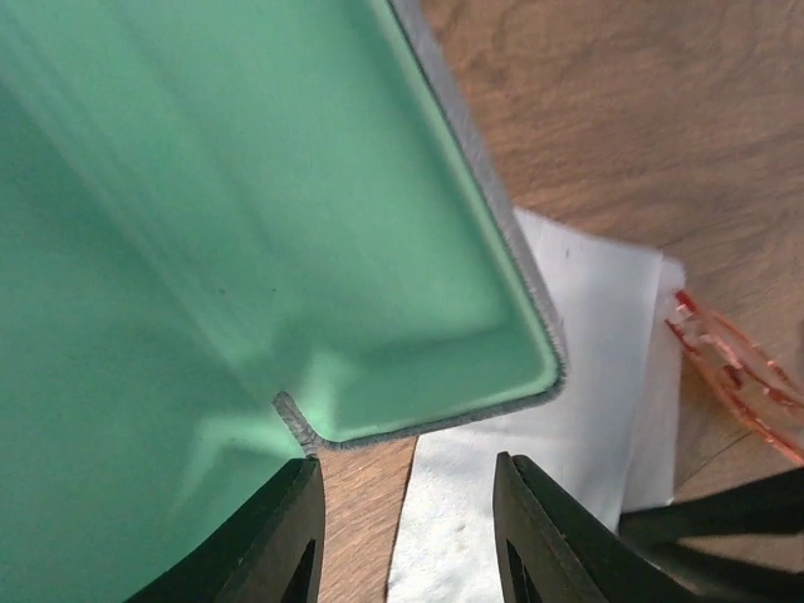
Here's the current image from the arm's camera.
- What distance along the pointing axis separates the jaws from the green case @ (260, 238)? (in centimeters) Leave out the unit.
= 4.1
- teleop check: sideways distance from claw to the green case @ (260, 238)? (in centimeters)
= left by 3.5
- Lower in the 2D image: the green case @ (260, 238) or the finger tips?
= the finger tips
